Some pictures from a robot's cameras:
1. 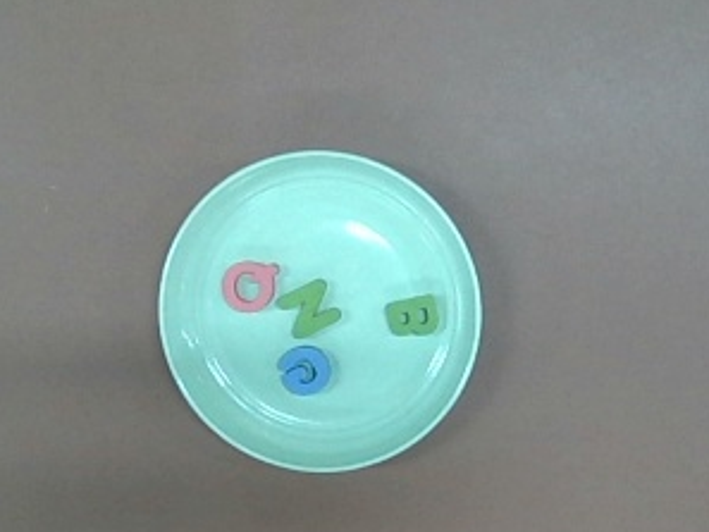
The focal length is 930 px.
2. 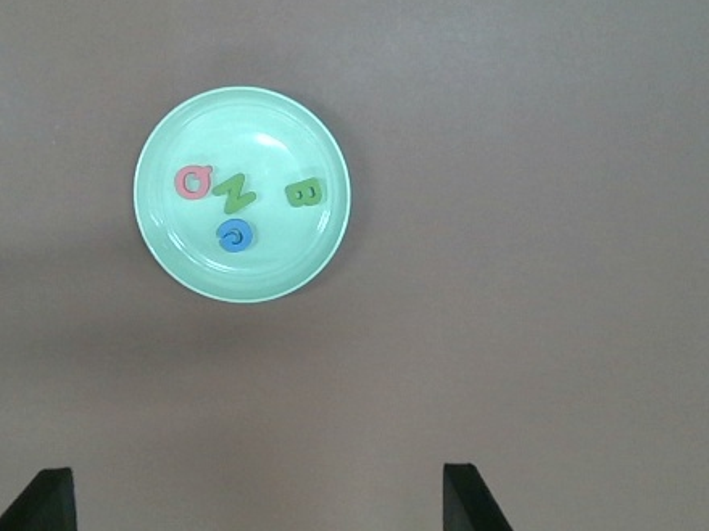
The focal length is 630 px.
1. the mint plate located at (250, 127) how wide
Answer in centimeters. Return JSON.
{"result_cm": 19.9}
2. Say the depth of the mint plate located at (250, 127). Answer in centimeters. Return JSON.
{"result_cm": 57.6}
